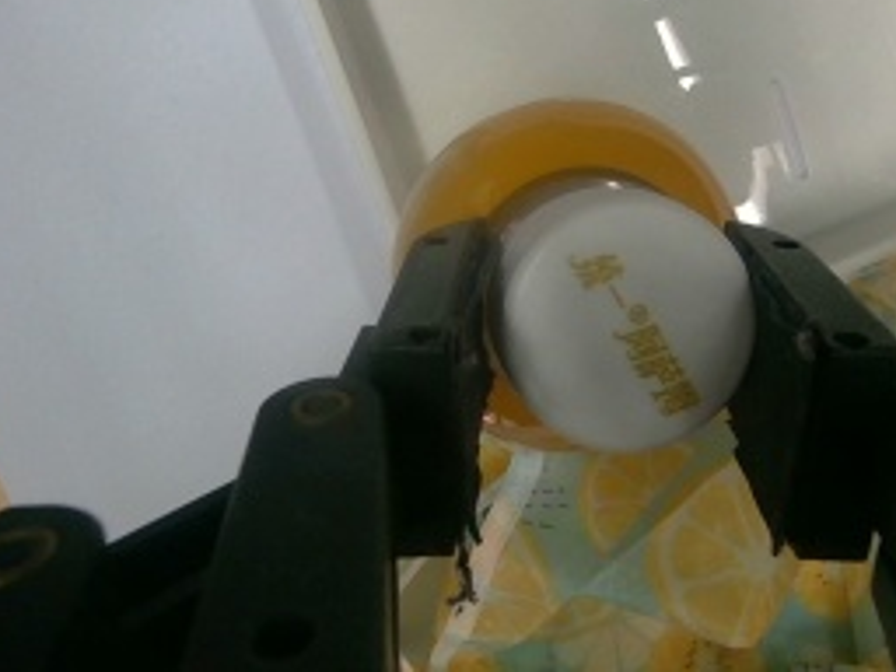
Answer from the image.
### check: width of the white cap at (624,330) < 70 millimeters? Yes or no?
yes

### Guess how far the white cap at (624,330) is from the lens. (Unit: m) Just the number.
0.092

